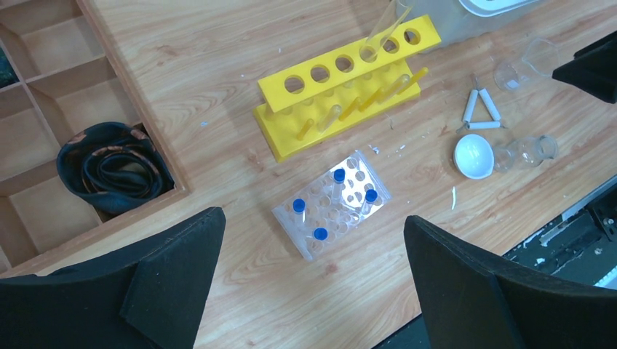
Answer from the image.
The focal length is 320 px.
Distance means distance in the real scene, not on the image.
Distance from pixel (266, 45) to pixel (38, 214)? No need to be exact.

It's about 34 cm.

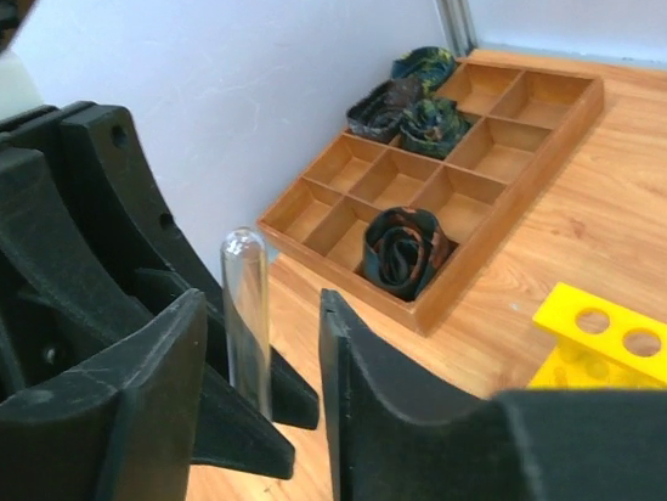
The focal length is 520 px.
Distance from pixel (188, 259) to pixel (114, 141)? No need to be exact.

It's about 4 cm.

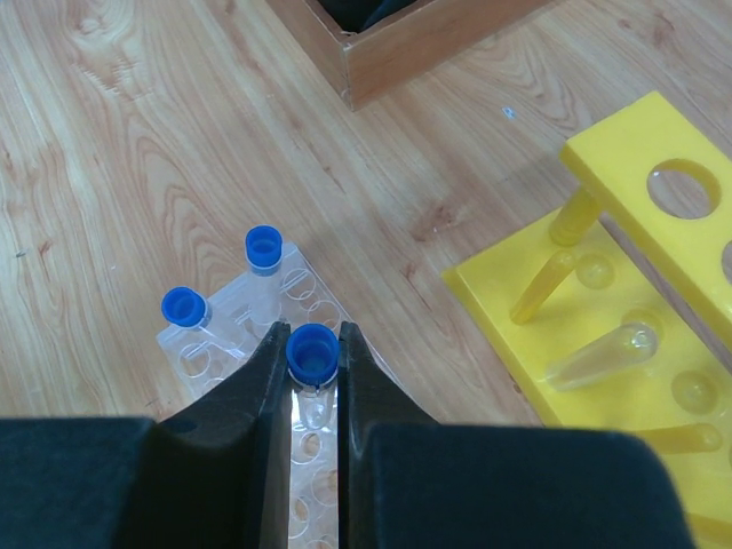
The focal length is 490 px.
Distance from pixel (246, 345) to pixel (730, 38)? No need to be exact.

It's about 32 cm.

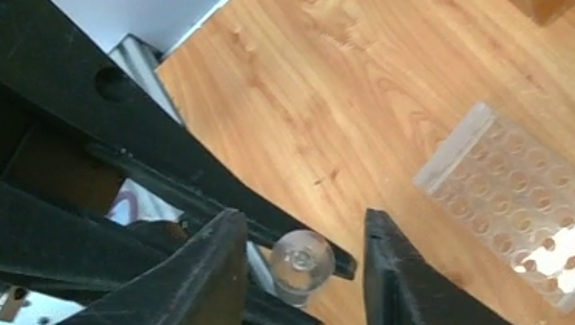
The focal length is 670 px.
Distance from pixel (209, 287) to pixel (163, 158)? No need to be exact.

It's about 7 cm.

